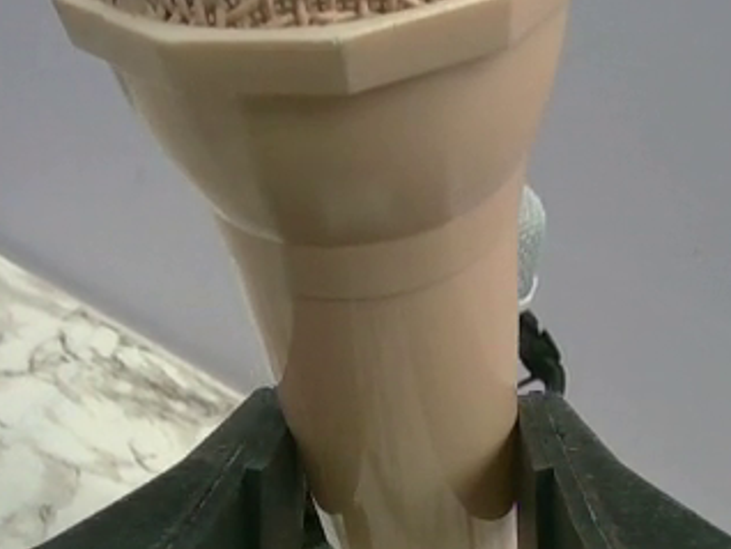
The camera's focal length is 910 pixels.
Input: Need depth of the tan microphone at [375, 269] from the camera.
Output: 3.7in or so.
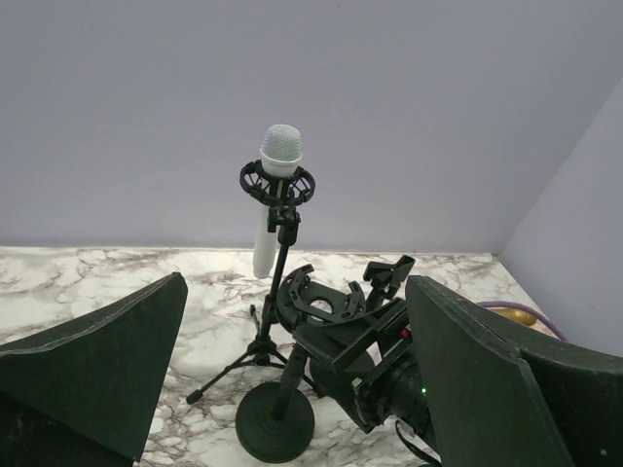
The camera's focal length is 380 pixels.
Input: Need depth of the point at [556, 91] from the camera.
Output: 29.1in or so.
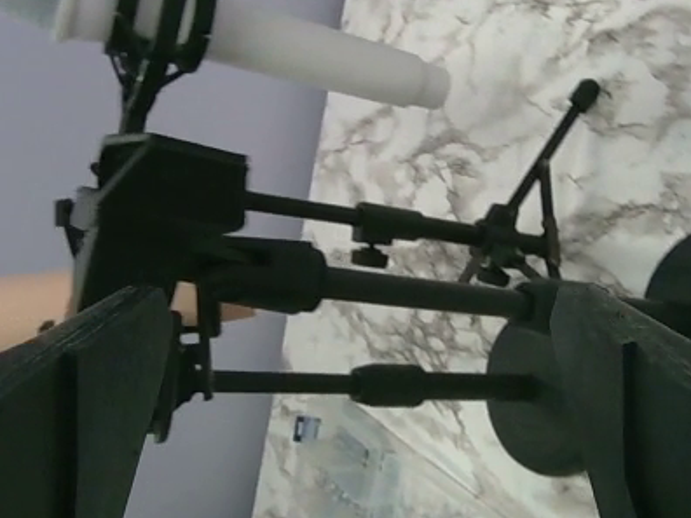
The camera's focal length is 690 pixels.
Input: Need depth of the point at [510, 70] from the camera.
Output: 20.8in or so.
